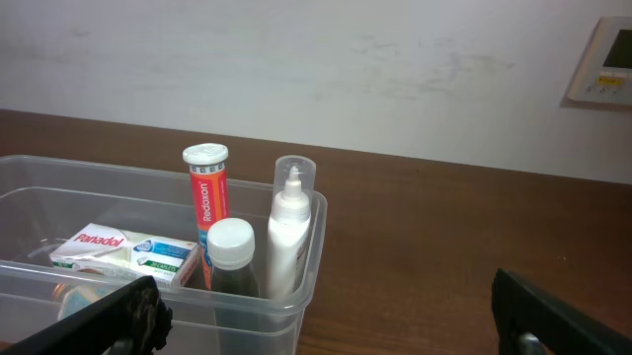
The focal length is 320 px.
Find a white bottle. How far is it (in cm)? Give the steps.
Pixel: (288, 223)
Endpoints: (267, 230), (307, 234)
Span in pixels = √((307 − 267)² + (234 − 230)²) = 40 px
Actual span ≈ 2.9 cm
Depth = focal length × actual span ÷ span in pixels = 320 × 2.9 ÷ 40 = 23.2 cm
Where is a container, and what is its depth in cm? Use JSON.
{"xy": [62, 195], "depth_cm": 32.5}
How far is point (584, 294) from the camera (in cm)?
33.7
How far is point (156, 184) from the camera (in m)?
0.306
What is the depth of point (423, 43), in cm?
52.2
